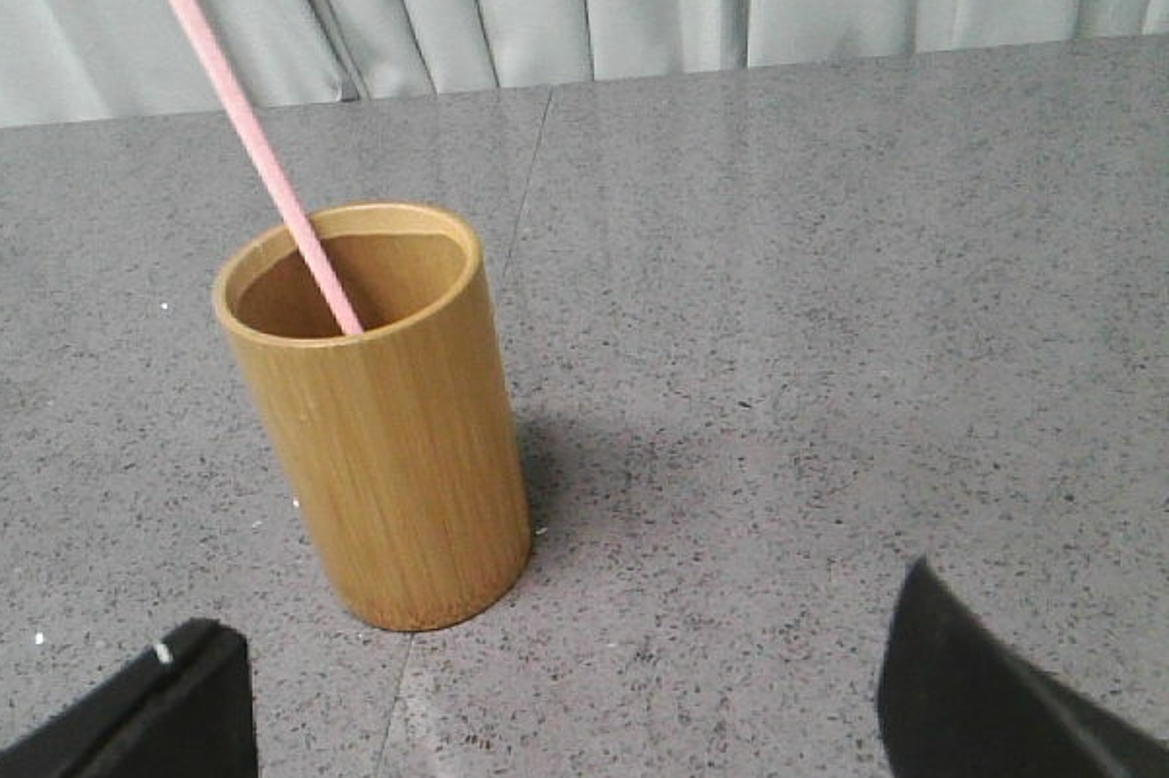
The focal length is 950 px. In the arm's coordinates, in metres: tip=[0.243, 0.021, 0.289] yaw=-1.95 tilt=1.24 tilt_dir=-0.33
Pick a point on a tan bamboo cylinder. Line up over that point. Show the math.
Tan bamboo cylinder: at (402, 445)
Spot straight below the gripper: below the image
Offset right in the image ≈ -0.058 m
Offset up in the image ≈ 0.148 m
Image right, in the arm's axes = (cos(yaw), sin(yaw)) = (cos(-1.95), sin(-1.95)) = (-0.370, -0.929)
Image up, in the arm's axes = (-sin(yaw), cos(yaw)) = (0.929, -0.370)
Move = offset right × image right + offset up × image up = -0.058 × (-0.370, -0.929) + 0.148 × (0.929, -0.370) = (0.159, -0.001) m
Target = tip + move = (0.243, 0.021) + (0.159, -0.001) = (0.402, 0.020) m
Distance to move = √(0.159² + (-0.001)²) = 0.159 m
Lined up to begin with (within 0.02 m)? 0.159 ≥ 0.02, so no
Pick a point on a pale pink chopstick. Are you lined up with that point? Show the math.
Pale pink chopstick: at (261, 156)
Spot straight below the gripper: below the image
Offset right in the image ≈ -0.095 m
Offset up in the image ≈ 0.217 m
Image right, in the arm's axes = (cos(yaw), sin(yaw)) = (cos(-1.95), sin(-1.95)) = (-0.370, -0.929)
Image up, in the arm's axes = (-sin(yaw), cos(yaw)) = (0.929, -0.370)
Move = offset right × image right + offset up × image up = -0.095 × (-0.370, -0.929) + 0.217 × (0.929, -0.370) = (0.237, 0.008) m
Target = tip + move = (0.243, 0.021) + (0.237, 0.008) = (0.480, 0.029) m
Distance to move = √(0.237² + 0.008²) = 0.237 m
Lined up (within 0.02 m)? 0.237 ≥ 0.02, so no
